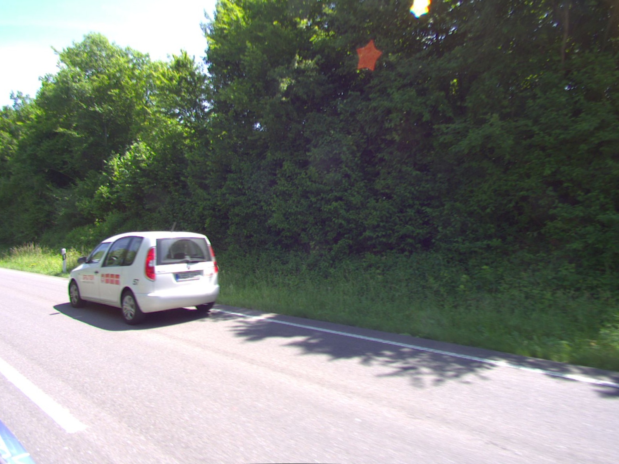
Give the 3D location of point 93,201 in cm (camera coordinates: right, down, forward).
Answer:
(-1567, -215, 2749)

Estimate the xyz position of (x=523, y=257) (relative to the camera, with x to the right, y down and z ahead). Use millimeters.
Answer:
(4862, 573, 8978)

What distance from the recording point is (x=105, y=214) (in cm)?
2502

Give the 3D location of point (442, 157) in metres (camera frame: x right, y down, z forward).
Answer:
(3.43, -1.86, 10.13)

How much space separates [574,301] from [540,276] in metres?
0.81

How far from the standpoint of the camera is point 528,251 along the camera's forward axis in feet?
29.0

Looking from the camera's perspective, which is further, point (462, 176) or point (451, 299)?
point (462, 176)

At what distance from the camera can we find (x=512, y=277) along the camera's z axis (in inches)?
337

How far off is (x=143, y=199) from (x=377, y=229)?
14421 millimetres

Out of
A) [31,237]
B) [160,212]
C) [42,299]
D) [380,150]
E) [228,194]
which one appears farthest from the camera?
[31,237]

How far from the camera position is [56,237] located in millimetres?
30600

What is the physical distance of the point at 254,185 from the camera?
14258 mm

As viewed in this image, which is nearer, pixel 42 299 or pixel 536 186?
pixel 536 186

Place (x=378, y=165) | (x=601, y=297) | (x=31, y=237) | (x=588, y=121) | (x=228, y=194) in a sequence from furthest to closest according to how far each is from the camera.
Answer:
(x=31, y=237) → (x=228, y=194) → (x=378, y=165) → (x=588, y=121) → (x=601, y=297)

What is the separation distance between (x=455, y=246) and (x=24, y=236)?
35.0 meters

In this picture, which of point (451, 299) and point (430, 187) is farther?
point (430, 187)

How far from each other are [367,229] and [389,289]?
2929mm

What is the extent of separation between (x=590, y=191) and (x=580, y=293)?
2.89m

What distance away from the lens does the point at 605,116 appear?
7.72m

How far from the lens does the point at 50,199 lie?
33.4m

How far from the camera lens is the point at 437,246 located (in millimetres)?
10764

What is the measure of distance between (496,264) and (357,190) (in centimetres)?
514

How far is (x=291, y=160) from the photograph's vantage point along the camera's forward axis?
1346cm
